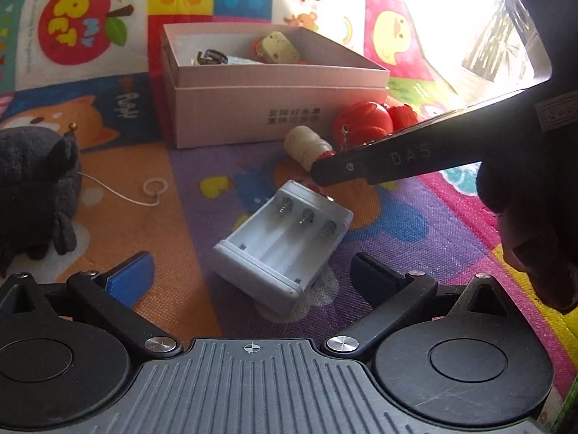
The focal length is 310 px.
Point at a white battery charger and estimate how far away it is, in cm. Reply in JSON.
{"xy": [283, 246], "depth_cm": 16.0}
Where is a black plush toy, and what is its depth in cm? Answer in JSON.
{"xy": [14, 192], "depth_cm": 11.9}
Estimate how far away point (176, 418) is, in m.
0.039
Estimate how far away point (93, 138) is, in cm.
25.0
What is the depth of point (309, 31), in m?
0.383
